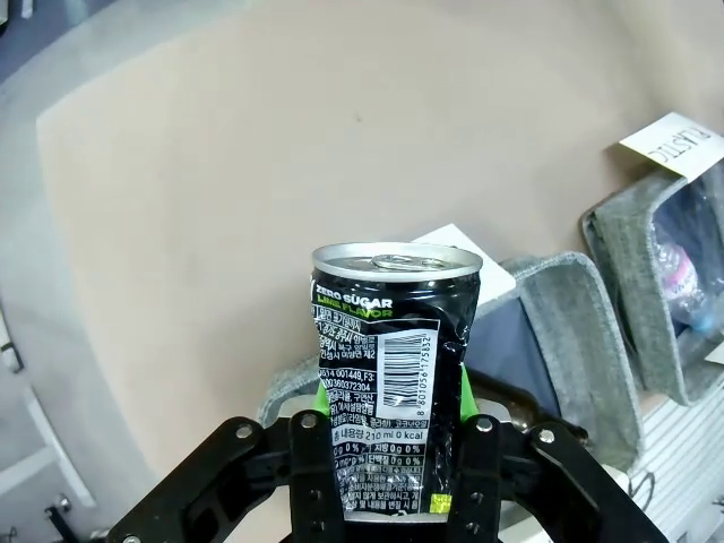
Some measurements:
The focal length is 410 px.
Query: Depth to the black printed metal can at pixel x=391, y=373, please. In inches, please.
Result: 4.5 inches
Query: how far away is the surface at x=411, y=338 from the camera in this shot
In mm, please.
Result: 111 millimeters
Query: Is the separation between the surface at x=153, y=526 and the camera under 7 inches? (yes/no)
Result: yes
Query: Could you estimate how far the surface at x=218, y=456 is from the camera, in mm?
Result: 97 millimeters
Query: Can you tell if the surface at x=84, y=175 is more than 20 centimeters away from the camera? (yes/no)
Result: yes
